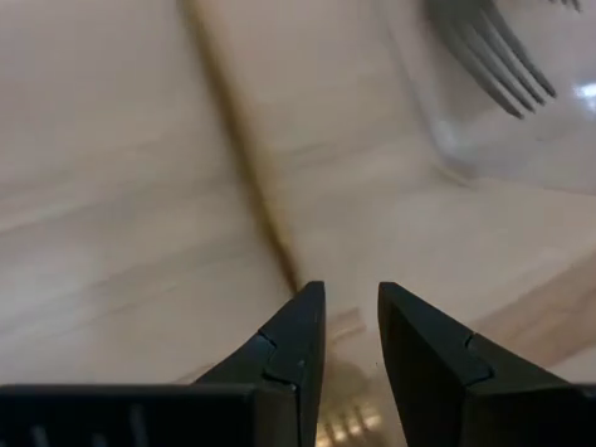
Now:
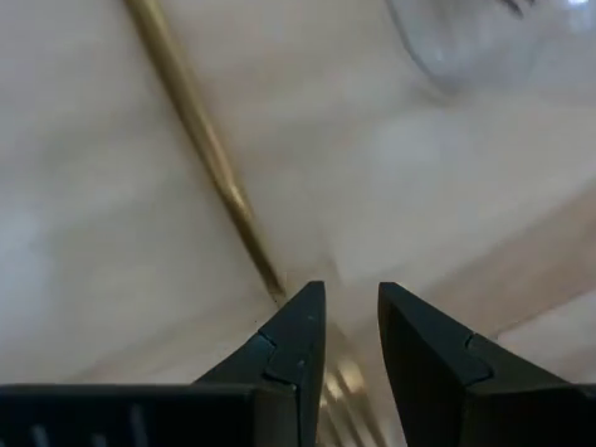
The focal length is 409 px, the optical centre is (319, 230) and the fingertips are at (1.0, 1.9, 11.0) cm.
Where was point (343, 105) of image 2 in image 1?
[376, 179]
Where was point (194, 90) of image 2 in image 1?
[261, 157]
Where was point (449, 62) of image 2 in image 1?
[462, 145]
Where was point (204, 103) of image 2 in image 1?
[266, 171]
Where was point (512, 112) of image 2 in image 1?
[516, 192]
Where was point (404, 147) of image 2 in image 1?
[424, 217]
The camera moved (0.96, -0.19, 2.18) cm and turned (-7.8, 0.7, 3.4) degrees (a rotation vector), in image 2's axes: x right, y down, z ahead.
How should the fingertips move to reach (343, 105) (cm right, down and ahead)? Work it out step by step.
Same point in image 1: (376, 179)
Lens distortion: small
With the camera's turn undone = (376, 179) rotated by (7.8, -0.7, -3.4) degrees = (368, 118)
Parallax in x = 368 - 343 = 25 px
Pixels from centre = 368 - 319 = 49 px
Depth = (focal length * move right - pixels from centre * move ahead) / parallax = (409 * 0.96 - 49 * 2.18) / 25 = (392.64 - 106.82) / 25 = 285.82 / 25 = 11.4 cm
Right of the camera = (x - centre x) * depth / focal length = (343 - 319) * 11.4 / 409 = 0.7 cm
Down from the camera = (y - centre y) * depth / focal length = (105 - 230) * 11.4 / 409 = -3.5 cm
Offset = (right, down, depth) - fingertips = (0.7, -3.5, 11.4) - (1.0, 1.9, 11.0) = (-0.3, -5.4, 0.4) cm
Is that point where the fingertips would close? no
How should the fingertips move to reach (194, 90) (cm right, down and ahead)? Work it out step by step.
Same point in image 1: (261, 157)
Lens distortion: small
With the camera's turn undone = (261, 157) rotated by (7.8, -0.7, -3.4) degrees = (248, 101)
Parallax in x = 248 - 194 = 54 px
Pixels from centre = 248 - 319 = -71 px
Depth = (focal length * move right - pixels from centre * move ahead) / parallax = (409 * 0.96 - (-71) * 2.18) / 54 = (392.64 - (-154.78)) / 54 = 547.42 / 54 = 10.1 cm
Right of the camera = (x - centre x) * depth / focal length = (194 - 319) * 10.1 / 409 = -3.1 cm
Down from the camera = (y - centre y) * depth / focal length = (90 - 230) * 10.1 / 409 = -3.5 cm
Offset = (right, down, depth) - fingertips = (-3.1, -3.5, 10.1) - (1.0, 1.9, 11.0) = (-4.1, -5.4, -0.9) cm
Is that point where the fingertips would close? no
